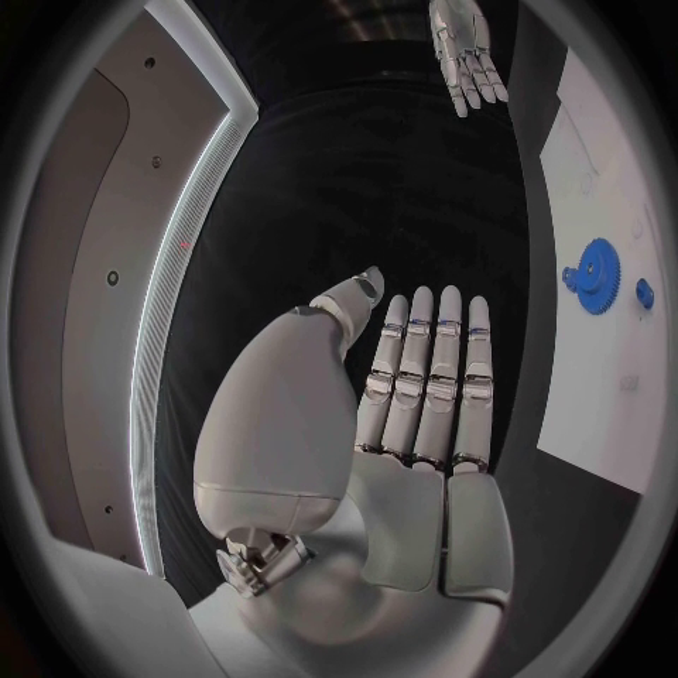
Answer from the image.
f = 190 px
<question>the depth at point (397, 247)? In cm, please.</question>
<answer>Approx. 54.4 cm</answer>
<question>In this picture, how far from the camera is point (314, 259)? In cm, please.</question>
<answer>Approx. 64.6 cm</answer>
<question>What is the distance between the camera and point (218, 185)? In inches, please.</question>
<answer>Approx. 42.1 in</answer>
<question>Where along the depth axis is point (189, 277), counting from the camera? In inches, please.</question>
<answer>Approx. 40.3 in</answer>
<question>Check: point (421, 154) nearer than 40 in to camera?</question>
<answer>Yes</answer>
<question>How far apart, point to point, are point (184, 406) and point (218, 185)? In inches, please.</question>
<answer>Approx. 48.8 in</answer>
